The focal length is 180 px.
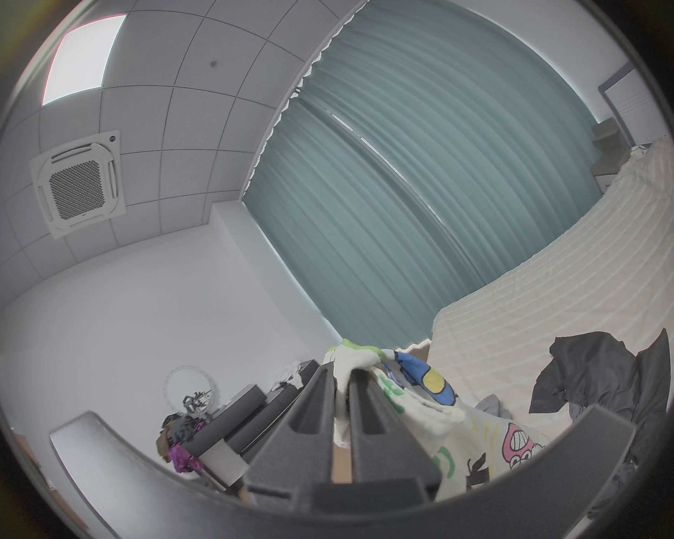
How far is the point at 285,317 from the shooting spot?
196.5 centimetres

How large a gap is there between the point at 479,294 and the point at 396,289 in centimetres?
76.9

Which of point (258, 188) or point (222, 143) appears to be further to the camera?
point (258, 188)

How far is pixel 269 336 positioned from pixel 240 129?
7.871 ft

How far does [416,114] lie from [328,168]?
907 mm

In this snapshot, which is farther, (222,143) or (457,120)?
(222,143)

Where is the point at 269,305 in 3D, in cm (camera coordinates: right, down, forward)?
(-79.3, 43.0, 205.9)

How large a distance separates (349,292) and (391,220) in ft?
2.852

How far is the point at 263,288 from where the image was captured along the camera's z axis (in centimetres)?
201.0

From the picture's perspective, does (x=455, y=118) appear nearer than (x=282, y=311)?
Yes

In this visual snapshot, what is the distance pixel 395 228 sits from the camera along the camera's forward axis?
1460mm

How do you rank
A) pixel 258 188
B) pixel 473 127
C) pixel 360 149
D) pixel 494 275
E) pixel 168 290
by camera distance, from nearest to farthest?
pixel 473 127
pixel 494 275
pixel 360 149
pixel 168 290
pixel 258 188

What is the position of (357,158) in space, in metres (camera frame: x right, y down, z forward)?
(0.181, -0.963, 1.424)

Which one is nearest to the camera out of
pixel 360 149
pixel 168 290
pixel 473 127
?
pixel 473 127

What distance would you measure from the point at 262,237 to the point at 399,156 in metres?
1.931

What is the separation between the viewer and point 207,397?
1.308 metres

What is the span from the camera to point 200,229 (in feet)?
7.353

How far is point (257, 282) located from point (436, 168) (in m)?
2.089

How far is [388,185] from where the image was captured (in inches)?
53.75

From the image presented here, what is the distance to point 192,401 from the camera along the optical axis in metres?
1.201

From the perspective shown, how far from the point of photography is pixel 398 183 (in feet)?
4.318

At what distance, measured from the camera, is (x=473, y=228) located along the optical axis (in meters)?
1.130

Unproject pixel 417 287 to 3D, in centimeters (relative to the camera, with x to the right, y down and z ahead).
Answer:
(71.8, 16.0, 152.3)
